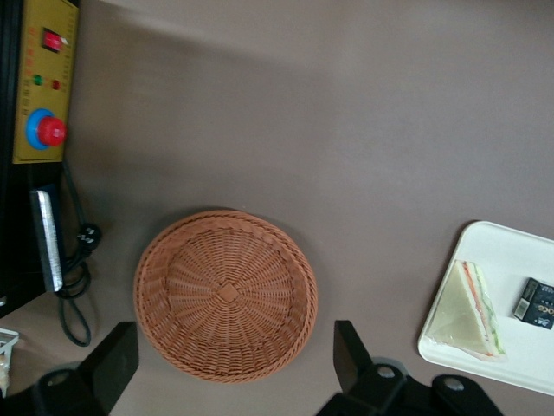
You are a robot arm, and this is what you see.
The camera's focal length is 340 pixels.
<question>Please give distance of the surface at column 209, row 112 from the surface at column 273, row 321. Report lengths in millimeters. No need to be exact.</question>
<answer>365 mm.</answer>
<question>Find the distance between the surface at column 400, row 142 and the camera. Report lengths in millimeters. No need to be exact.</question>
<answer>529 mm.</answer>
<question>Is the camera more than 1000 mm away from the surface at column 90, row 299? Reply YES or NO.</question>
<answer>NO.</answer>
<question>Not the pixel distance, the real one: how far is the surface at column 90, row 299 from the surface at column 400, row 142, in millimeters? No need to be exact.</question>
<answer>595 mm.</answer>
